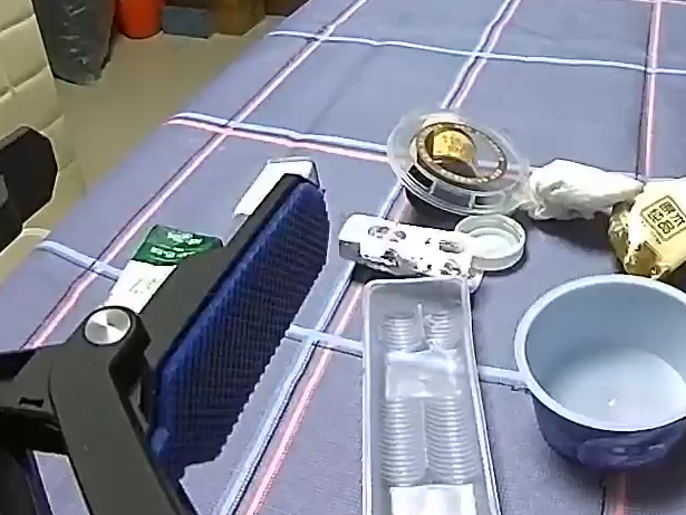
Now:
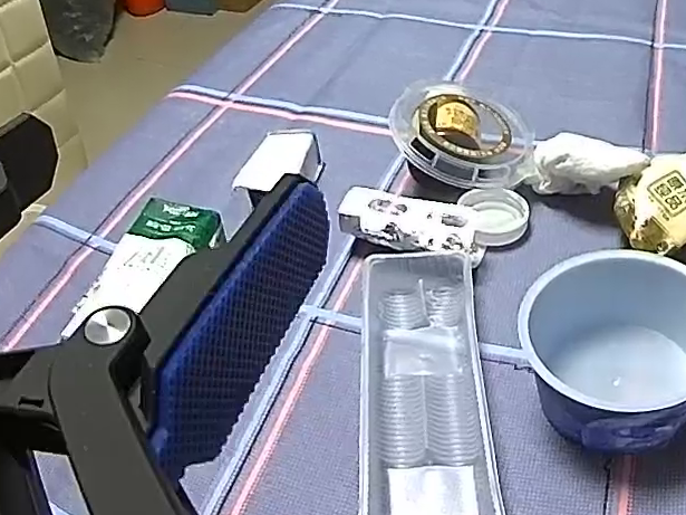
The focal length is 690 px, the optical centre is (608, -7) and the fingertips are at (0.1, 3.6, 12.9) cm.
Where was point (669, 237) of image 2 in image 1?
[662, 261]
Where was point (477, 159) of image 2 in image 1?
[474, 186]
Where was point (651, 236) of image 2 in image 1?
[644, 260]
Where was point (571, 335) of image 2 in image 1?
[566, 357]
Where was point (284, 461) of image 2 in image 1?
[287, 480]
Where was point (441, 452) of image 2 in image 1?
[441, 471]
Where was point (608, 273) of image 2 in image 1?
[602, 297]
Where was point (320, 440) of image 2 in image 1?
[322, 460]
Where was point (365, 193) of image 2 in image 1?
[364, 220]
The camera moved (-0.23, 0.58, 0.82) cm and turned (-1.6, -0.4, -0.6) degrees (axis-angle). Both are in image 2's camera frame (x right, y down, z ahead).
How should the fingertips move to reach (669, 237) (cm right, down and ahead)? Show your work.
Match in image 1: (662, 261)
Lens distortion: too large to triangulate
Depth ~ 33.5 cm
Right of the camera ~ 3.1 cm
Down from the camera ~ 12.4 cm
From the fingertips = (right, down, depth) - fingertips = (3.1, 12.4, 33.5) - (0.1, 3.6, 12.9) = (3.0, 8.8, 20.6) cm
Between the fingers? no
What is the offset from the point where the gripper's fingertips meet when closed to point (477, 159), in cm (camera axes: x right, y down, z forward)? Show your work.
Match in image 1: (474, 186)
Lens distortion: small
Corrected for the turn = (474, 186) rotated by (1.6, 0.4, 0.6) degrees = (478, 164)
Parallax in y = 164 - 159 = 5 px, too small to triangulate
Depth ~ 37.0 cm
Right of the camera ~ -7.2 cm
Down from the camera ~ 9.2 cm
From the fingertips = (right, down, depth) - fingertips = (-7.2, 9.2, 37.0) - (0.1, 3.6, 12.9) = (-7.3, 5.6, 24.1) cm
Between the fingers? no
